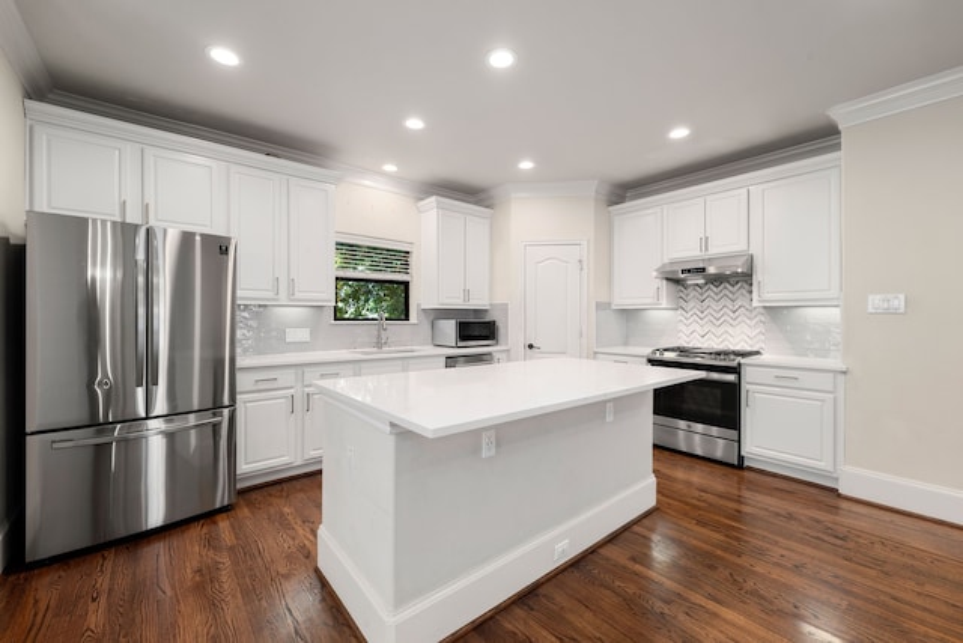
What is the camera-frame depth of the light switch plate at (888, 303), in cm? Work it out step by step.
Edge pixels: (867, 303), (905, 303)
True size parallel to the image plane ≈ 25.5 cm
Size in pixels = 905 - 867 = 38 px
Focal length ≈ 430 px
Distance = focal length · true size / size in pixels = 430 · 25.5 / 38 = 288.6 cm
